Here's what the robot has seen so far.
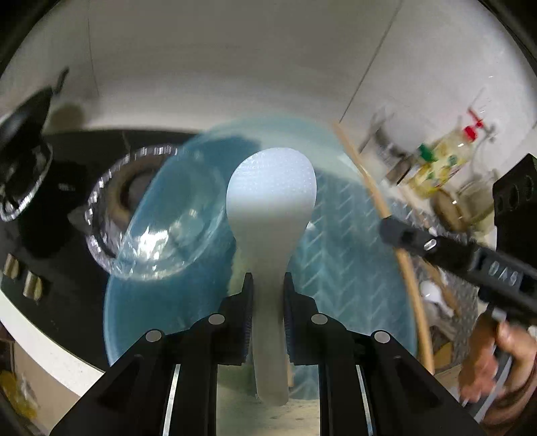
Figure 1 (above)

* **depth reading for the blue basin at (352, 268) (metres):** 0.28
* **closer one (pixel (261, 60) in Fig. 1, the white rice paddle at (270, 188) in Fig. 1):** white rice paddle at (270, 188) in Fig. 1
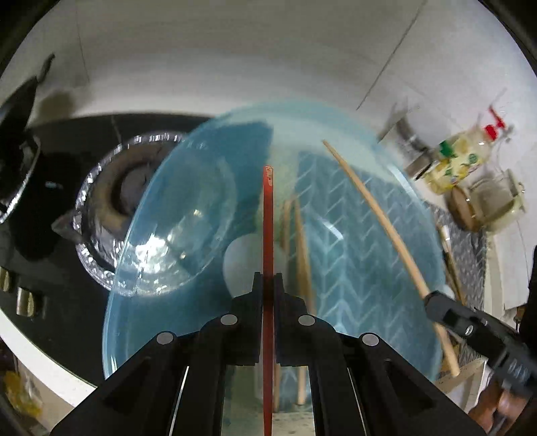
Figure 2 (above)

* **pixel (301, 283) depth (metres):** 0.22
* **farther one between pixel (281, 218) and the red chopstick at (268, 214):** pixel (281, 218)
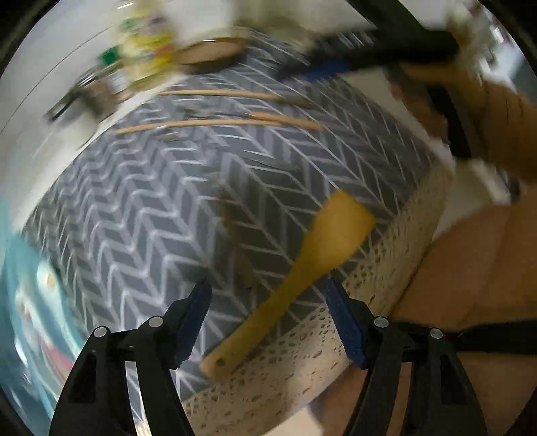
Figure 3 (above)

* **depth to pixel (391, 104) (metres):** 0.26
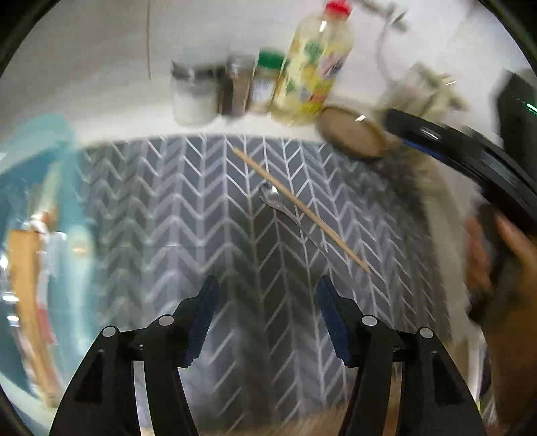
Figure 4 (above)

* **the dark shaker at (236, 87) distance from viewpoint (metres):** 0.25
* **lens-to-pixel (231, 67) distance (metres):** 0.22
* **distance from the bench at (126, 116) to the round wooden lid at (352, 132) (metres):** 0.41
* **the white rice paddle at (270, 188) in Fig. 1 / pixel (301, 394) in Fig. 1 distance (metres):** 0.23
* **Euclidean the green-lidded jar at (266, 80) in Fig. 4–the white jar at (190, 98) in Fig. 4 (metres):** 0.12
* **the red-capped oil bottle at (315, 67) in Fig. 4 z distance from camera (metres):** 0.21
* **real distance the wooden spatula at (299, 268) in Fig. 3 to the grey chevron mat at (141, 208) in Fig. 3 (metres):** 0.16
